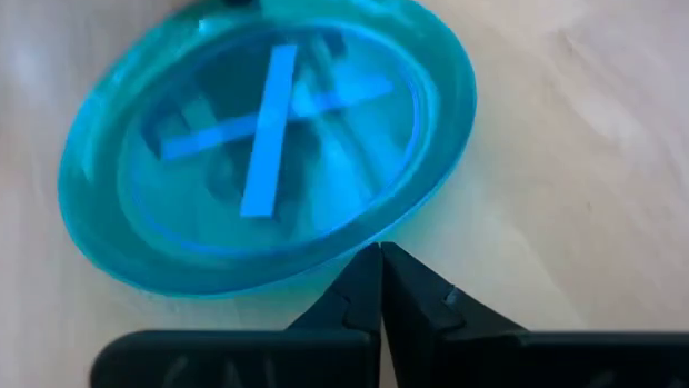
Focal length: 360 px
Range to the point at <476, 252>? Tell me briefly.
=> 11.8 centimeters from the camera.
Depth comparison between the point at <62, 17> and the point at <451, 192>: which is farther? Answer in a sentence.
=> The point at <62, 17> is further away.
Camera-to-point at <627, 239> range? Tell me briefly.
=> Roughly 11.5 centimeters from the viewpoint.
